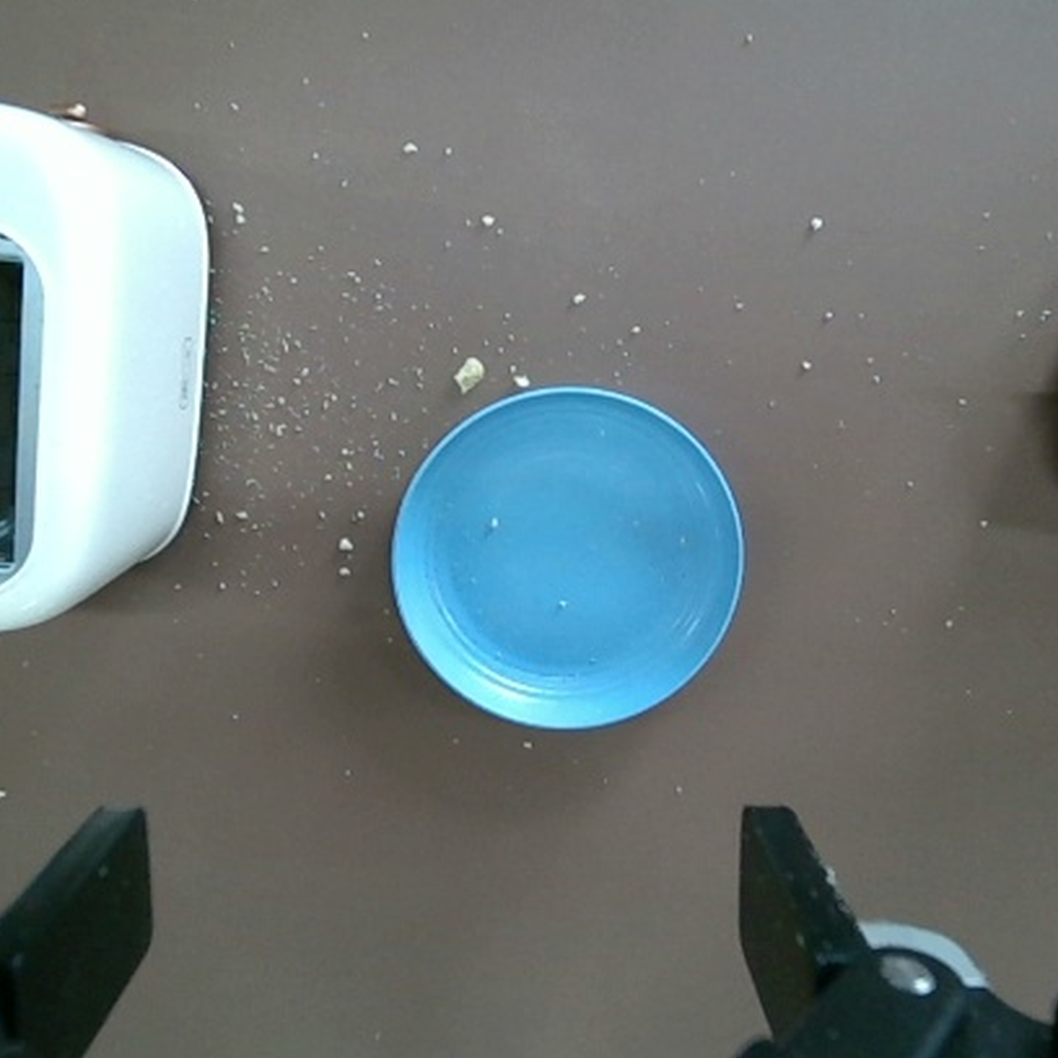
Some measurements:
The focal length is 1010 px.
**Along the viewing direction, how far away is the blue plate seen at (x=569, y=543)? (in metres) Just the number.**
0.579

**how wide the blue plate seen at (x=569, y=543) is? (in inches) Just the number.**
7.7

